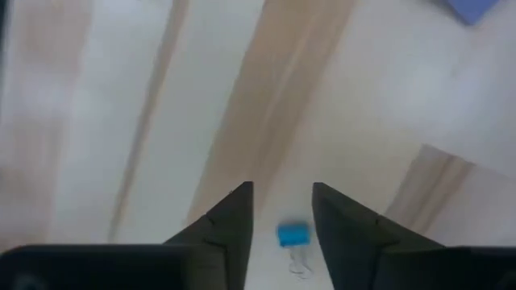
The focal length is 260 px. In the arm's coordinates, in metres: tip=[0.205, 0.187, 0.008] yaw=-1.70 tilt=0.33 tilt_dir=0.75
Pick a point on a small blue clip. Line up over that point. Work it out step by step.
Small blue clip: at (292, 234)
Where the gripper would land: (291, 178)
Error right in the picture ~ 0.002 m
Error up in the picture ~ -0.029 m
Picture right, in the arm's axes = (cos(yaw), sin(yaw)) = (cos(-1.70), sin(-1.70)) = (-0.129, -0.992)
Picture up, in the arm's axes = (-sin(yaw), cos(yaw)) = (0.992, -0.129)
Move = error right * picture right + error up * picture up = 0.002 * (-0.129, -0.992) + (-0.029) * (0.992, -0.129) = (-0.029, 0.002) m
Target = tip + move = (0.205, 0.187) + (-0.029, 0.002) = (0.176, 0.189) m
Length of the move = sqrt((-0.029)**2 + 0.002**2) = 0.029 m
Lined up already (within 0.02 m)? 0.029 >= 0.02, so no
